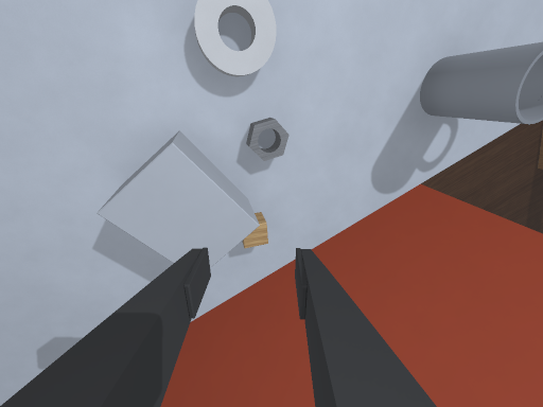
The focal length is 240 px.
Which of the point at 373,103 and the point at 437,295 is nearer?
the point at 373,103

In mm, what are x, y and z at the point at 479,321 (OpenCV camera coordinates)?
(408, 232, 462)

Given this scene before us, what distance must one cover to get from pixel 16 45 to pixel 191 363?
0.77 meters

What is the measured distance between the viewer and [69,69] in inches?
7.77

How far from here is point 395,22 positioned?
0.25 meters

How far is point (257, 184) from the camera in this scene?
28.4 cm

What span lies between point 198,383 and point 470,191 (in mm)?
1576

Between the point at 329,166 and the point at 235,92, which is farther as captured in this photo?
the point at 329,166

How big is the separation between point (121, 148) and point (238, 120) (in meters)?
0.12

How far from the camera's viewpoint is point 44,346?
29.8 cm

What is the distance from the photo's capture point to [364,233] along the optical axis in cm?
76.9

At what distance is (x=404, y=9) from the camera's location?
9.72 inches

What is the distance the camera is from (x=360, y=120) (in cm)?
28.5

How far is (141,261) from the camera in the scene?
0.28m

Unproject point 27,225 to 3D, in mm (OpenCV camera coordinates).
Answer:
(-246, 22, 237)

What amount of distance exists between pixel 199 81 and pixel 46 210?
201 mm
